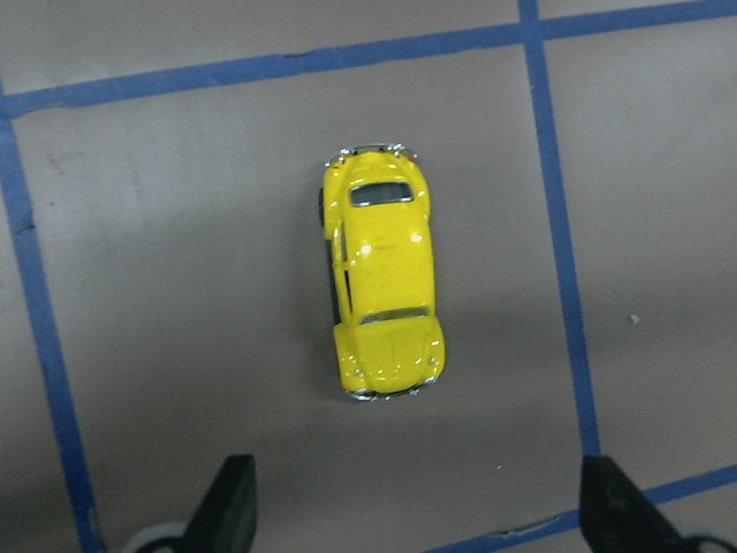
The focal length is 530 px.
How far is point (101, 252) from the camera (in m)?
0.23
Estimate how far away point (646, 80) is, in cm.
26.4
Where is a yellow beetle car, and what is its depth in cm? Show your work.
Location: (374, 196)
Edge pixels: (331, 276), (432, 265)
Apparent size = sqrt((432 - 331)^2 + (276 - 265)^2) = 102 px
Physical size ≈ 4.3 cm
Depth = focal length * physical size / apparent size = 530 * 4.3 / 102 = 22.3 cm
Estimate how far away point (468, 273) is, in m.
0.26
